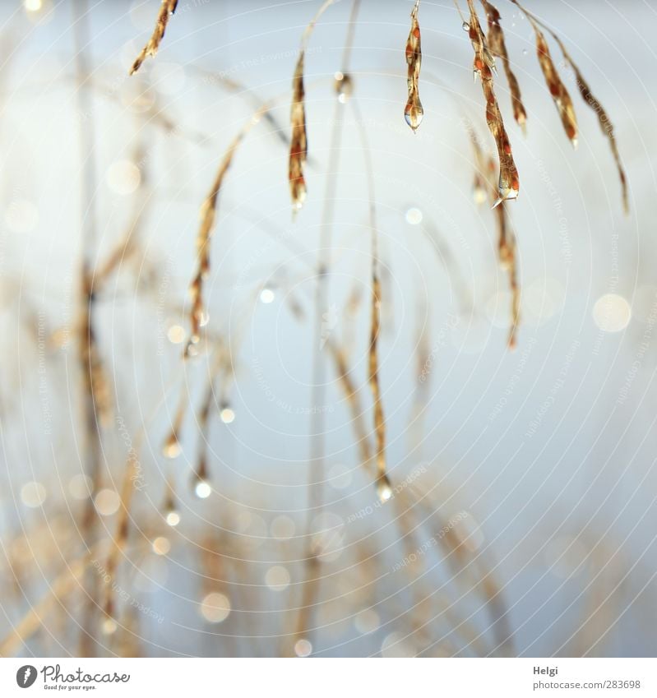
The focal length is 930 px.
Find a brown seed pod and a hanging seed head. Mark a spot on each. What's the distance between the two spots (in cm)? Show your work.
Brown seed pod: pixel (502, 232), depth: about 11.6 cm
Hanging seed head: pixel (298, 138), depth: about 10.0 cm
Offset in the image plane: about 2.6 cm
Depth offset = 11.6 - 10.0 = 1.6 cm
Distance = sqrt(offset in the image plane^2 + depth offset^2) = sqrt(2.6^2 + 1.6^2) = 3.1 cm
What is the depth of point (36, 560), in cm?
11.6
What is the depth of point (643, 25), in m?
0.12
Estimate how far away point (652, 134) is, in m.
0.12
